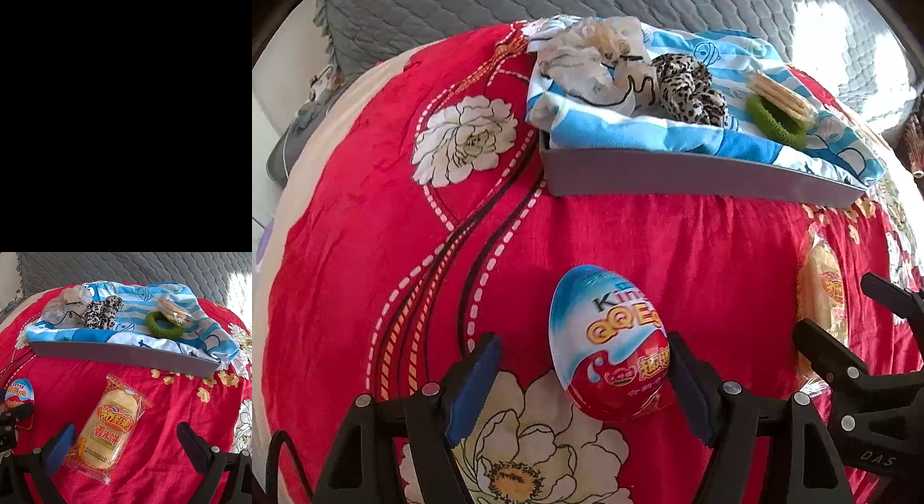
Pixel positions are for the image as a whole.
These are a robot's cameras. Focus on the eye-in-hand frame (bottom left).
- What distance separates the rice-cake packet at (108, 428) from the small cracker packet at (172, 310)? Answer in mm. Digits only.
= 189
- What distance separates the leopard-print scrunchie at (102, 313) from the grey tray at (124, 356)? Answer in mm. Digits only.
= 99
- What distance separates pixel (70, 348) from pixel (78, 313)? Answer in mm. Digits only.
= 77
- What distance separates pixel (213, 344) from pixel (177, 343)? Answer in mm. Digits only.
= 53
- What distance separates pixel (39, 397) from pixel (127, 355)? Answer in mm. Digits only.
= 135
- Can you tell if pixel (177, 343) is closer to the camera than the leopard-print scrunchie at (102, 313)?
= yes
